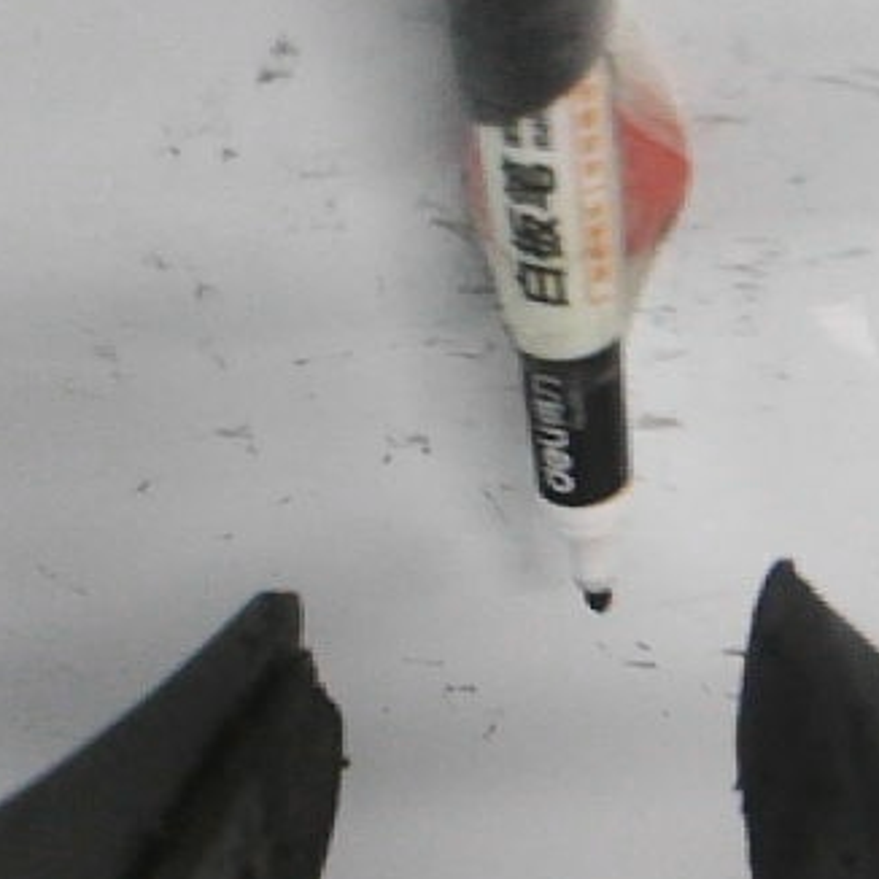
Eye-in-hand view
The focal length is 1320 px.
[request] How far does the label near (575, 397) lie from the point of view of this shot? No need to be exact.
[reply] 17 centimeters
